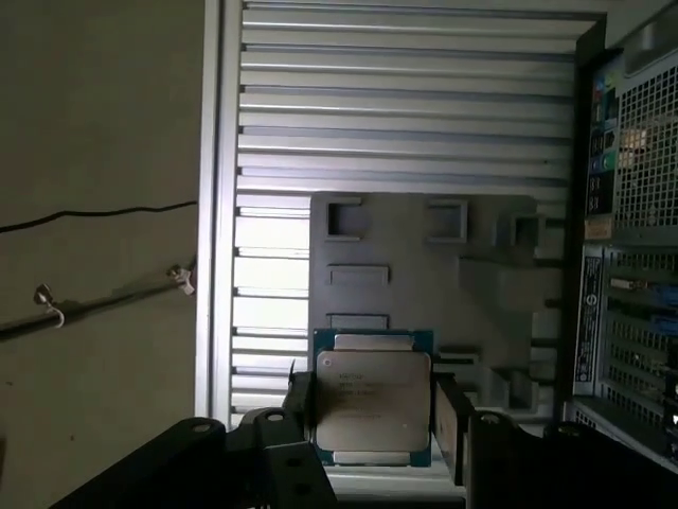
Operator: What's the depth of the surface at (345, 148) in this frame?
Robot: Approx. 407 mm.
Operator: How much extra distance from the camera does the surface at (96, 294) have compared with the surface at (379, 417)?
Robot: Approx. 1097 mm.
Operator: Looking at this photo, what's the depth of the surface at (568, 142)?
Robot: Approx. 402 mm.
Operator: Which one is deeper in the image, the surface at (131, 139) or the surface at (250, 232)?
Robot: The surface at (131, 139).
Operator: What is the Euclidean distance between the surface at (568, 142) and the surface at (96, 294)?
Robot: Approx. 1297 mm.
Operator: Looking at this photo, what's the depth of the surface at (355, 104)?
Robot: Approx. 405 mm.
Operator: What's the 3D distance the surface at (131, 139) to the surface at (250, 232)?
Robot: Approx. 1019 mm.
